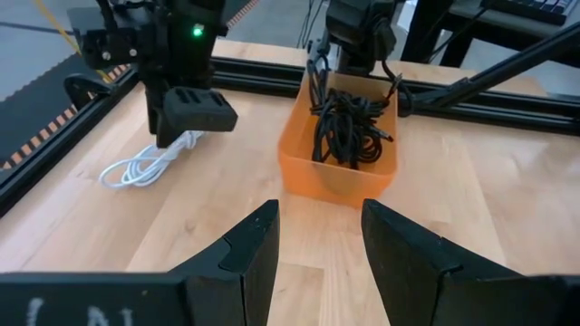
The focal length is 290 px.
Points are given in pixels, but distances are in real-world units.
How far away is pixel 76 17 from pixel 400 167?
36.7 cm

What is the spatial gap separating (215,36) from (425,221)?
0.958ft

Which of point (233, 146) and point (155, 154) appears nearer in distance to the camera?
point (155, 154)

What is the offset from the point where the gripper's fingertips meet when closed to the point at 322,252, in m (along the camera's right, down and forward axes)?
(0.020, 0.070, 0.191)

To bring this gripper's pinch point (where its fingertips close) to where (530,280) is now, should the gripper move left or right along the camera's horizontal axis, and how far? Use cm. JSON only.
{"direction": "right", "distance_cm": 2.2}

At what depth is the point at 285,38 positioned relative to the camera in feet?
7.979

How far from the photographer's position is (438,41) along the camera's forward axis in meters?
0.706

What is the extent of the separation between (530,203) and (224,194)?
371mm

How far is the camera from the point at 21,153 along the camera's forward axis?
150.4 cm

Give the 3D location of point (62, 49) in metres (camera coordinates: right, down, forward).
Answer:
(-1.807, -0.912, 2.275)

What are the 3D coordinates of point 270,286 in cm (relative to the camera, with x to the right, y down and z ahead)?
(-0.7, 3.7, 8.8)

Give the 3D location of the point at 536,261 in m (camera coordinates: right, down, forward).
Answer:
(0.254, 0.100, 0.301)

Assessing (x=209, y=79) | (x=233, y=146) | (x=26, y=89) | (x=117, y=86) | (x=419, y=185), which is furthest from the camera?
(x=26, y=89)

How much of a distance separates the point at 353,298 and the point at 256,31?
8.560ft

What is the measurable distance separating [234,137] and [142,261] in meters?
0.196

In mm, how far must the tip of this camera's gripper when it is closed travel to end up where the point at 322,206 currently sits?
232

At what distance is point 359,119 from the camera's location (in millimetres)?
338

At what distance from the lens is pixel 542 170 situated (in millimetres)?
391

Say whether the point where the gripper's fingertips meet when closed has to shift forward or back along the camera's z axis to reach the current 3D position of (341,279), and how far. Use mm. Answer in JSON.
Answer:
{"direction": "forward", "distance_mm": 172}

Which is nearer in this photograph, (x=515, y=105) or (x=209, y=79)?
(x=209, y=79)

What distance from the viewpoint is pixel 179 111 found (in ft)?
0.726

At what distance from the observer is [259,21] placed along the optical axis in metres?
2.656

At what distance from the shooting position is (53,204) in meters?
0.327

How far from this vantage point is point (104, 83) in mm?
437

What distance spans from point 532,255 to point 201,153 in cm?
39.9

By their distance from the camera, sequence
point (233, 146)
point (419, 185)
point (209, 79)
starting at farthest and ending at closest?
point (233, 146)
point (419, 185)
point (209, 79)

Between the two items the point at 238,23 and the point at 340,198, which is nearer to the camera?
the point at 340,198
